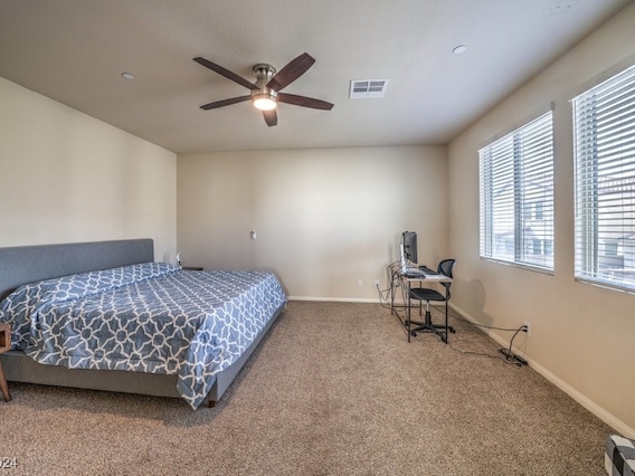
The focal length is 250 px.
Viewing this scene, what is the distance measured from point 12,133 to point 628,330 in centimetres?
507

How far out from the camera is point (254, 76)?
227 centimetres

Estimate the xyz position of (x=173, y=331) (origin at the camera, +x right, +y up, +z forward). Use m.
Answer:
(-1.04, -0.67, 1.78)

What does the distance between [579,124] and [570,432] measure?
2.13 metres

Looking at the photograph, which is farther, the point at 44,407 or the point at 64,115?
the point at 64,115

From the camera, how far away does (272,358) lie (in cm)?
248

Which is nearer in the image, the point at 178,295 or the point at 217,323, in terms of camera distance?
the point at 217,323

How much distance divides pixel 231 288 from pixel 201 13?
228 centimetres

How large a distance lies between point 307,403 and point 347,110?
9.80 ft

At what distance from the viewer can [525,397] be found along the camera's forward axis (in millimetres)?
1937

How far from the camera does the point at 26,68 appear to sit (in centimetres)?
208

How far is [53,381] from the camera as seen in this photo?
1.90 m

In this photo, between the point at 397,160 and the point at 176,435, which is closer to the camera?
the point at 176,435

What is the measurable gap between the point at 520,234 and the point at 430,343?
1.49m

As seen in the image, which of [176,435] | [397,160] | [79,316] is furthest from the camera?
[397,160]

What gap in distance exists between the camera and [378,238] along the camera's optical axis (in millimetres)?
4301

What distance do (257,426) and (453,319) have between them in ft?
9.91

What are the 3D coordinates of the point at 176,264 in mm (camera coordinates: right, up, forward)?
(-2626, -483, 4540)

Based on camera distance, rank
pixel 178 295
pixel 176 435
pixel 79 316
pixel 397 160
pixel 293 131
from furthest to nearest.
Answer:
pixel 397 160 → pixel 293 131 → pixel 178 295 → pixel 79 316 → pixel 176 435

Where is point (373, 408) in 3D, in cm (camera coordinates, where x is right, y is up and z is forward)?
(40, -124, 182)

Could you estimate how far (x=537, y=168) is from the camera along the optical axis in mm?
2357

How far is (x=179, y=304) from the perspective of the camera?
2.08m

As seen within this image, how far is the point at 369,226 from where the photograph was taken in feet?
14.2
